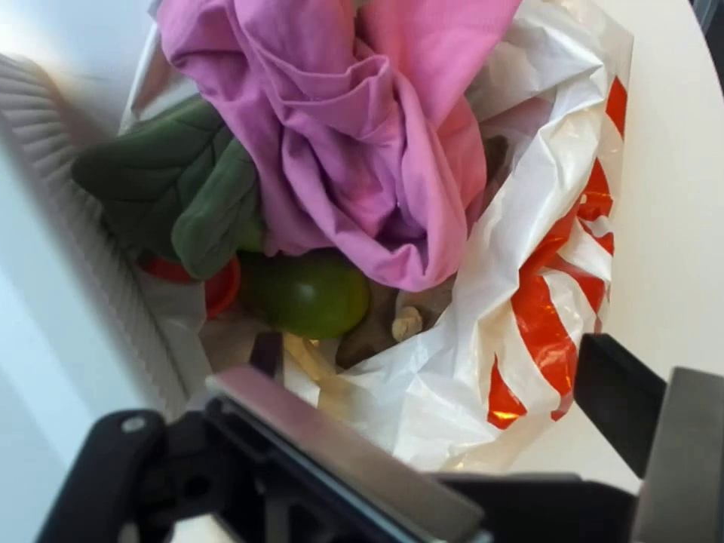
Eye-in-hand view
Prompt: Distance of the small tan stub at 406,323 from the lens? No need to be exact. Spell it out.
Response: thirty-three centimetres

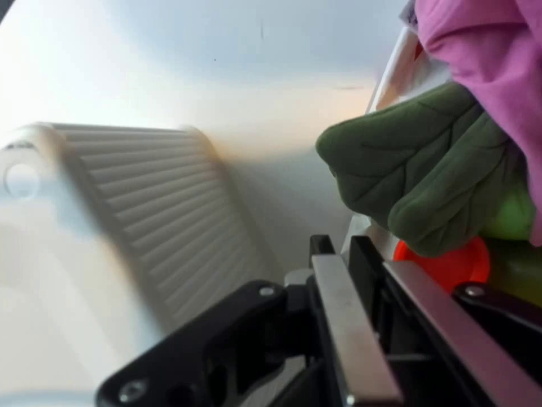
Prompt: Distance of the ribbed white box at 95,243 from the lens? No need to be exact. Spell it out.
Response: fifteen centimetres

